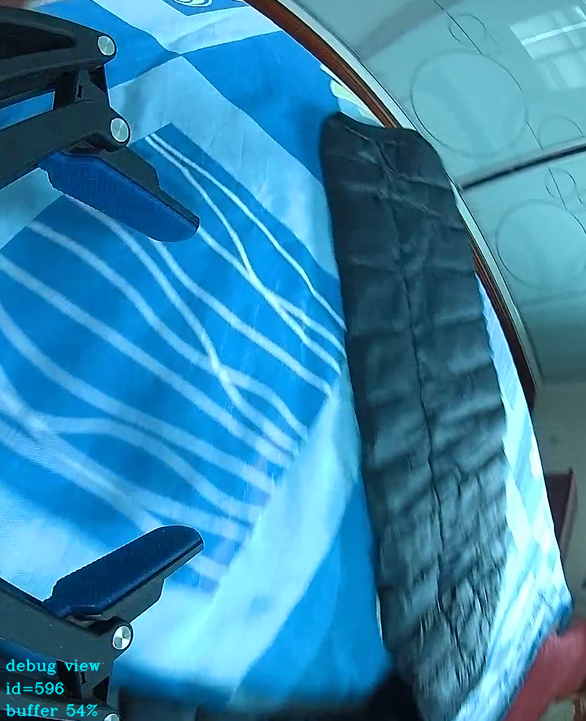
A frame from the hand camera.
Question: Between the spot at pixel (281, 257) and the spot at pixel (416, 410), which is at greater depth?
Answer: spot at pixel (416, 410)

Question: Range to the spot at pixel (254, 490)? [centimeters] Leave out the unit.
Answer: 14.5

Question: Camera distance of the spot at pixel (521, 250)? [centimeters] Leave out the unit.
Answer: 141.0

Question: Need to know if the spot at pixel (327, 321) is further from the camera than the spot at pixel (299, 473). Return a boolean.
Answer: True

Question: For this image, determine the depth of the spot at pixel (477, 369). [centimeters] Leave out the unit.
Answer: 25.4

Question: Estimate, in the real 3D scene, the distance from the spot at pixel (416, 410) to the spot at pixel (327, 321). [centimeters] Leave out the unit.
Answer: 7.8

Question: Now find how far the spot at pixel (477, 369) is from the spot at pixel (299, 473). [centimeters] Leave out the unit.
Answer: 17.7

